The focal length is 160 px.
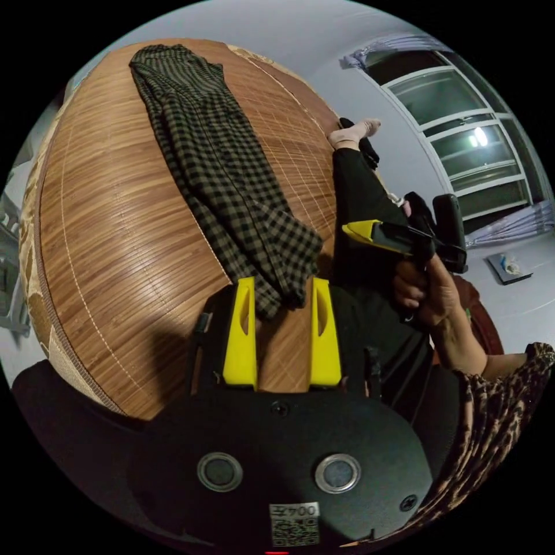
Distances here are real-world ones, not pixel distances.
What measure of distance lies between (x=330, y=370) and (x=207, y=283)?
14.3 centimetres

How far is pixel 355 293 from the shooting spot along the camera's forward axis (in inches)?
10.79

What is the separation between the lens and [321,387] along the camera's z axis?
0.06 meters

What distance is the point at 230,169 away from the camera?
18.6cm

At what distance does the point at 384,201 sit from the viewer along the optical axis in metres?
0.32

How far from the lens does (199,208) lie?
15.8 cm

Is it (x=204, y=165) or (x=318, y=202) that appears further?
(x=318, y=202)

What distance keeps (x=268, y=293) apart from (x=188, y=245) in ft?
0.35

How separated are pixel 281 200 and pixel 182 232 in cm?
16.1

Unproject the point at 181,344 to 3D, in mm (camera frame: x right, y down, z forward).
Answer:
(-93, 58, 133)

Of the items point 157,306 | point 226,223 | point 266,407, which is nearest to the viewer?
point 266,407

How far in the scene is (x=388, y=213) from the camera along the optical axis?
306 millimetres

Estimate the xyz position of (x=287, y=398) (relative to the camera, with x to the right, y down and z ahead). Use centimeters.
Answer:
(0.3, 4.0, 4.9)

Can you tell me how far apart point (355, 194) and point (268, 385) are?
44.6cm

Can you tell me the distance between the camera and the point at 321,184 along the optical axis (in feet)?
1.18

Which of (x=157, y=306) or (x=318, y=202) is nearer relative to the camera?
(x=157, y=306)

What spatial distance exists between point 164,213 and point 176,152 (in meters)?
0.08

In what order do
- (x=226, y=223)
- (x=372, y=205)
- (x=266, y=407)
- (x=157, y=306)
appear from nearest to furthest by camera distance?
(x=266, y=407), (x=157, y=306), (x=226, y=223), (x=372, y=205)

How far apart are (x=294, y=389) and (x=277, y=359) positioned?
0.06m

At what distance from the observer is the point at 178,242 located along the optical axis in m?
0.15

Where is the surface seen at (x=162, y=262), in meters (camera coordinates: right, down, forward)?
(-0.114, -0.020, 0.134)

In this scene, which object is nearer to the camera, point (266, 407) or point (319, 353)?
point (266, 407)

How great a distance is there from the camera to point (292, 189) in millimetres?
282
